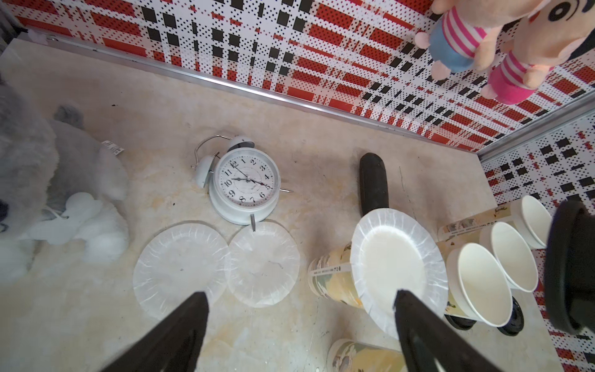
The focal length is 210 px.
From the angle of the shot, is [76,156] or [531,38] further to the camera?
[531,38]

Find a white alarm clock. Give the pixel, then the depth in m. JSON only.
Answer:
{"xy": [246, 183], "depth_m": 0.331}

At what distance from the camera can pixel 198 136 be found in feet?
1.24

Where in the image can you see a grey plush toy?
[47,180]

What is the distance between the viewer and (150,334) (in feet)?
0.22

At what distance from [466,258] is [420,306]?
10.62 inches

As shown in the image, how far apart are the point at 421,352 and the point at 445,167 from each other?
65.8 cm

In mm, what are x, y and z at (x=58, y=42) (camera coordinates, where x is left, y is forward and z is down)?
(417, 361, -227)

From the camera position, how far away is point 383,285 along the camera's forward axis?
20.5 centimetres

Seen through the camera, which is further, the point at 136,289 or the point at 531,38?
the point at 531,38

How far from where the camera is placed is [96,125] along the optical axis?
0.33m

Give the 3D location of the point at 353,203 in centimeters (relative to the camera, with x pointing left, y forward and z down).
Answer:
(-11.2, 44.4, 3.9)

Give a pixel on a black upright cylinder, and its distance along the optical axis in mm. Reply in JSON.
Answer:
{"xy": [373, 180], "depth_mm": 443}

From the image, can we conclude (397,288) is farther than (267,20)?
No

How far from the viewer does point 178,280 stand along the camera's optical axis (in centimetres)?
28.7

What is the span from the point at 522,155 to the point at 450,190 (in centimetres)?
30.4

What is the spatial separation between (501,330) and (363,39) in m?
0.65

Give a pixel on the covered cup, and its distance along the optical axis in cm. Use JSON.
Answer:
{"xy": [331, 280], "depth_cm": 26.2}

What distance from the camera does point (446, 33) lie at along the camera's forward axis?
328 mm

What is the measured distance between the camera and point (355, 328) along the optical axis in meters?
0.35

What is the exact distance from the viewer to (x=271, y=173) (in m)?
0.35
